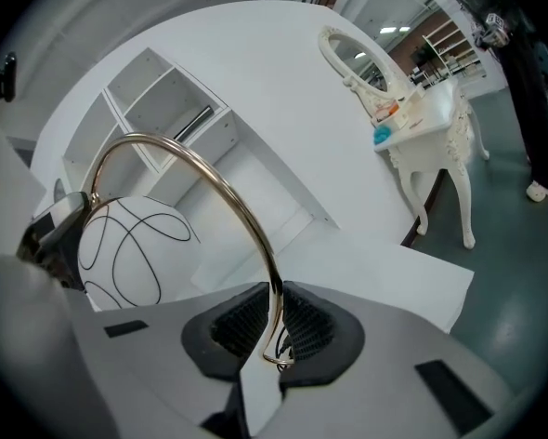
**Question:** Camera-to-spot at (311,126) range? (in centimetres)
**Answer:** 60.4 centimetres

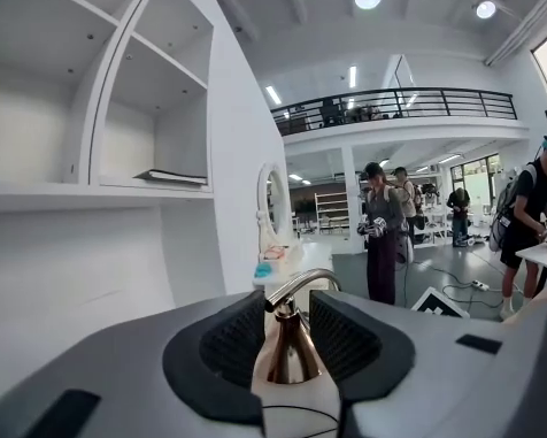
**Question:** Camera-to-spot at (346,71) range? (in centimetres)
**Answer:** 339.7 centimetres

